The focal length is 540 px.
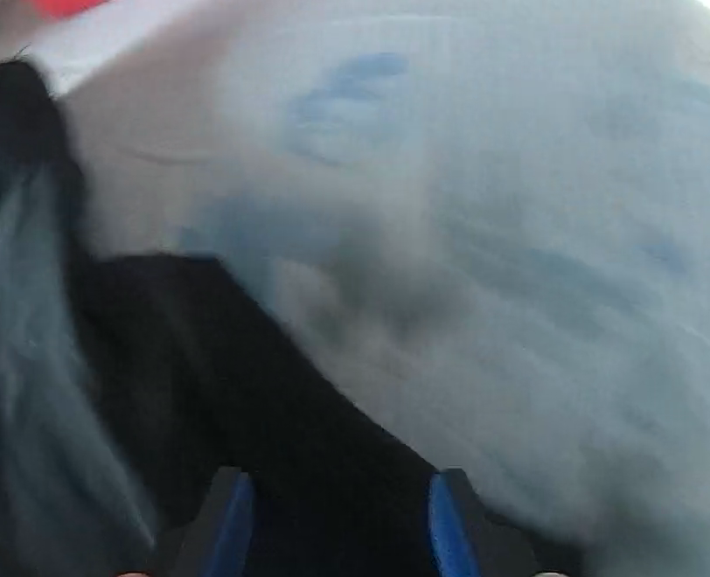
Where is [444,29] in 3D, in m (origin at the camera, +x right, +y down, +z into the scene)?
(0.041, -0.121, 0.227)

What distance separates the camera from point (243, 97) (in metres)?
0.250

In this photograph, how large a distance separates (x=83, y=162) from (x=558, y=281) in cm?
25.4

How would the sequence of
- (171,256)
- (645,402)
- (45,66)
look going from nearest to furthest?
(645,402) < (171,256) < (45,66)

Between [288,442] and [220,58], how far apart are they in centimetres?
20.2

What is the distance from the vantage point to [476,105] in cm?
21.2

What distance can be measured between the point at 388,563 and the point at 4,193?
0.276 metres

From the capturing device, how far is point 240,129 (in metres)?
0.243

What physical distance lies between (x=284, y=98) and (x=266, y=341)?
11.7 centimetres

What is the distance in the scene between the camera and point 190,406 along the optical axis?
18.5 cm

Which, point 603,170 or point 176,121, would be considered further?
point 176,121

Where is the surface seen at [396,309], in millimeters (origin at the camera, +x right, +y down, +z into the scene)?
(15, 7, 195)

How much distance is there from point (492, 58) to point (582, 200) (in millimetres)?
78

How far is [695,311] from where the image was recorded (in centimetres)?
16.3

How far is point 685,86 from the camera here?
0.185 m

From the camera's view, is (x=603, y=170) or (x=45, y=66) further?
(x=45, y=66)

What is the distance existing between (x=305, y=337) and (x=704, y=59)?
0.691 ft

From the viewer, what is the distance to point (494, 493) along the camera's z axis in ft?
0.544

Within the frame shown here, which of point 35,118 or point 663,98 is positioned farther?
point 35,118

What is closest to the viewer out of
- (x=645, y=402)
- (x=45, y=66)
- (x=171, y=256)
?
(x=645, y=402)

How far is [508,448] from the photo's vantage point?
6.67 inches

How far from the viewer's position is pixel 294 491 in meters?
0.170

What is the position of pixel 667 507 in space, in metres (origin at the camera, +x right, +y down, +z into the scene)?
(0.104, 0.070, 0.145)
